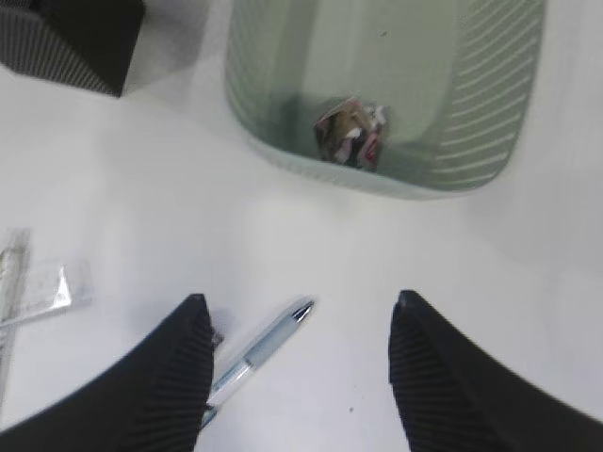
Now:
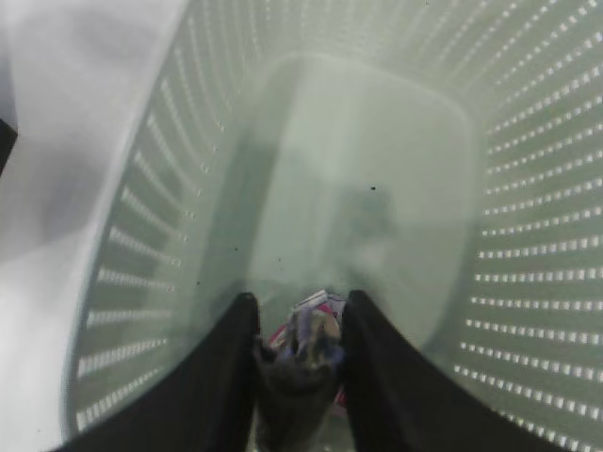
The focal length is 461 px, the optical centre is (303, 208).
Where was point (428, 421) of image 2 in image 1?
on the gripper
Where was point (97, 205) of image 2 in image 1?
[203, 48]
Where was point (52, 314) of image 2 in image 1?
[183, 114]
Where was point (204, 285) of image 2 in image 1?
[275, 96]
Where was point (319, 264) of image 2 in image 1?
[350, 83]
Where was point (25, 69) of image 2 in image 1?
out of view
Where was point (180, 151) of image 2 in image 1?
out of view
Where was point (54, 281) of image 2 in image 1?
[182, 94]
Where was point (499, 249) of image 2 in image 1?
[472, 64]
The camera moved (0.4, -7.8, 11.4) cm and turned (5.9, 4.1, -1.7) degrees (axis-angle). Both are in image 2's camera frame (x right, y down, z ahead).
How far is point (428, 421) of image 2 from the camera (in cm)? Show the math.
Same point in image 1: it moves with the camera, so can't triangulate
Depth by eye ~ 6.6 cm
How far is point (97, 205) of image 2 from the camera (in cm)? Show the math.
Same point in image 1: (203, 48)
Lens distortion: small
Corrected for the turn = (203, 48) rotated by (-5.9, -4.1, 1.7) degrees = (176, 94)
Disparity in y = 94 - 205 = -111 px
Pixels from centre = 94 - 208 = -114 px
Depth = (focal length * move down - pixels from centre * move ahead) / disparity = (461 * (-7.8) - (-114) * 11.4) / (-111) = (-3595.8 - (-1299.6)) / (-111) = -2296.2 / (-111) = 20.7 cm
